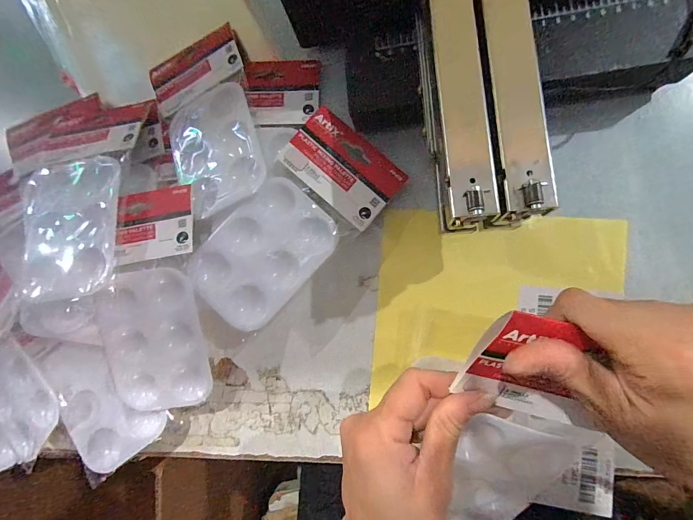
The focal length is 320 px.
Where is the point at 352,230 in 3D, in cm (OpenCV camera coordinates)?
(0.5, -2.6, 28.2)

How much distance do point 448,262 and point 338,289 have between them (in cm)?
10.3

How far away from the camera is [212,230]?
27.7cm

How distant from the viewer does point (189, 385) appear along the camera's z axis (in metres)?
0.28

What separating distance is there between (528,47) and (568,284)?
18.9 cm

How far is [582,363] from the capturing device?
145mm

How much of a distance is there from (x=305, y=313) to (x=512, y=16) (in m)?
0.27

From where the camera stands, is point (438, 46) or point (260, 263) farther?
point (260, 263)

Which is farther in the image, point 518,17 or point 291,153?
point 291,153

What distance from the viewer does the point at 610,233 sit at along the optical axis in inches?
10.57

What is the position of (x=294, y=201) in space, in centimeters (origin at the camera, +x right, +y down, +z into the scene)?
(-4.5, -5.1, 28.1)

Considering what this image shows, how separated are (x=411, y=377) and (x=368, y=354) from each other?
12.0cm

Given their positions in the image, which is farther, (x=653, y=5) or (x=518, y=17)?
(x=653, y=5)

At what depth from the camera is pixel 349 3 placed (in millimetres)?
248

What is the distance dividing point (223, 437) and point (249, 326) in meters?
0.13

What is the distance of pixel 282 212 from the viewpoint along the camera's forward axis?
280 millimetres

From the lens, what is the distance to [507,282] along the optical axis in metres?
0.28

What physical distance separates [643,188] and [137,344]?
0.45m

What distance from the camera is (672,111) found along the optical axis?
26.9cm

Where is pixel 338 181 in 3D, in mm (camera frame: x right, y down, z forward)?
(-7, -68, 282)

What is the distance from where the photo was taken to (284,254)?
0.917 feet
